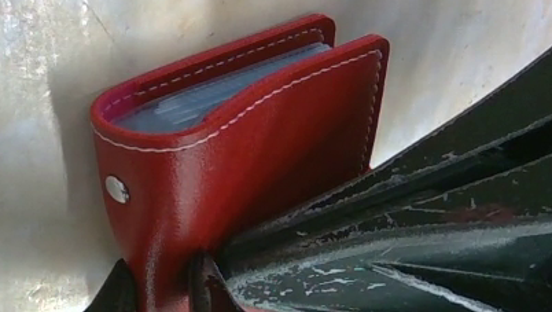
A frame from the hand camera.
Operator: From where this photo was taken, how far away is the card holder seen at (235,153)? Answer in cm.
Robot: ~12.9 centimetres
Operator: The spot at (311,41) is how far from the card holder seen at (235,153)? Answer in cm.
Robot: ~4.1 centimetres
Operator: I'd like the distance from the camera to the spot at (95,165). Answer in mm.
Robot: ~128 millimetres
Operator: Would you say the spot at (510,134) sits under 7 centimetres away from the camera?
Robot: no
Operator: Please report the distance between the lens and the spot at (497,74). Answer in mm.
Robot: ~242 millimetres
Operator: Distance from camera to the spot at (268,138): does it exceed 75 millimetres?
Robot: yes
